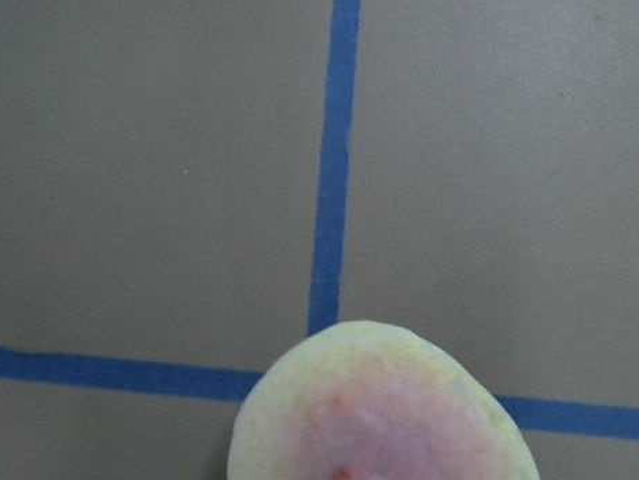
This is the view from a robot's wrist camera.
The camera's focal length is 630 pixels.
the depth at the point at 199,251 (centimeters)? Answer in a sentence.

From the viewpoint of this photo, the point at 199,251 is 21.5 cm away.

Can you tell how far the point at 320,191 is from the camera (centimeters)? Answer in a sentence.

The range from the camera to the point at 320,191 is 21.7 cm.

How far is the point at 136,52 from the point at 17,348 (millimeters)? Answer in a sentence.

The real-world distance between the point at 136,52 and the point at 17,348 is approximately 108 mm.

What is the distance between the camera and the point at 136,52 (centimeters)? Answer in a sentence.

The estimated depth of the point at 136,52 from the camera is 22.6 cm.

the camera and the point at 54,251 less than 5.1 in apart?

no

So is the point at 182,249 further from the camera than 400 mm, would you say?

no

